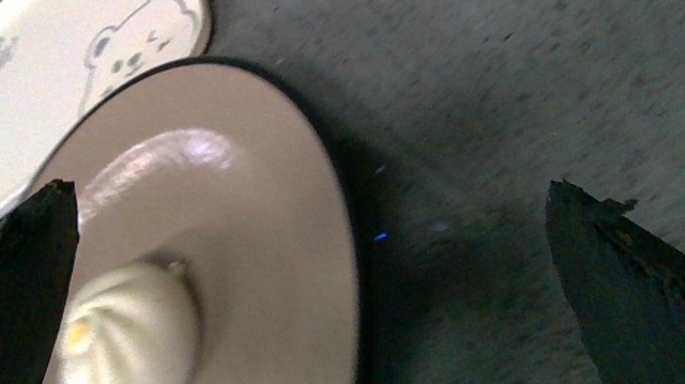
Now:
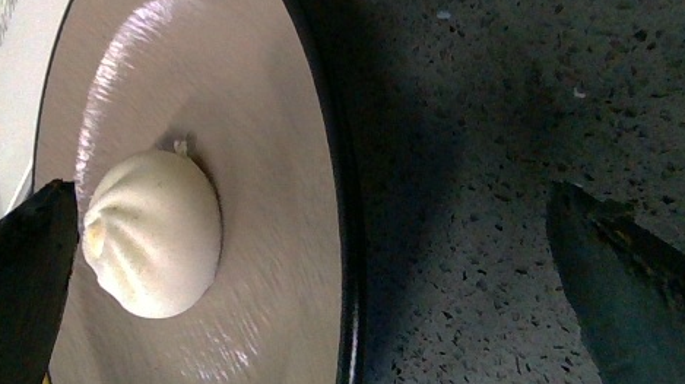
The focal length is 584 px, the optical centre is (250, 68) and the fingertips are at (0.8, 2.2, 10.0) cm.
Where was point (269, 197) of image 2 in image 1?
[261, 333]
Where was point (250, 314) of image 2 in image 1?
out of view
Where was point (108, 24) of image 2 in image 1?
[122, 142]
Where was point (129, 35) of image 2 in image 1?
[142, 156]
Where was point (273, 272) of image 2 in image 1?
out of view
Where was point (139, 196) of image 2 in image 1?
[135, 305]
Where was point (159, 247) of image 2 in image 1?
[142, 359]
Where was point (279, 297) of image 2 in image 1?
out of view
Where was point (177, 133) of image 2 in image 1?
[171, 254]
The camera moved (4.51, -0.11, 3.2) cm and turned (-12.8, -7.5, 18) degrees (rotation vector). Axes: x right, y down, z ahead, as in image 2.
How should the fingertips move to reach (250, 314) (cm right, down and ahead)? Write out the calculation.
In image 1: out of view, so can't triangulate
Depth by eye ≈ 19.1 cm
Right of the camera = (x - centre x) * depth / focal length = (250 - 250) * 19.1 / 584 = 0.0 cm
Down from the camera = (y - centre y) * depth / focal length = (314 - 68) * 19.1 / 584 = 8.0 cm
From the fingertips = (right, down, depth) - fingertips = (0.0, 8.0, 19.1) - (0.8, 2.2, 10.0) = (-0.8, 5.8, 9.1) cm
Between the fingers? no
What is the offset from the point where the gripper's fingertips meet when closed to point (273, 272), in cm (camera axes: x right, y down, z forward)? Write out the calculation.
In image 1: out of view, so can't triangulate
Depth by eye ≈ 18.1 cm
Right of the camera = (x - centre x) * depth / focal length = (273 - 250) * 18.1 / 584 = 0.7 cm
Down from the camera = (y - centre y) * depth / focal length = (272 - 68) * 18.1 / 584 = 6.3 cm
From the fingertips = (right, down, depth) - fingertips = (0.7, 6.3, 18.1) - (0.8, 2.2, 10.0) = (-0.1, 4.1, 8.1) cm
Between the fingers? no
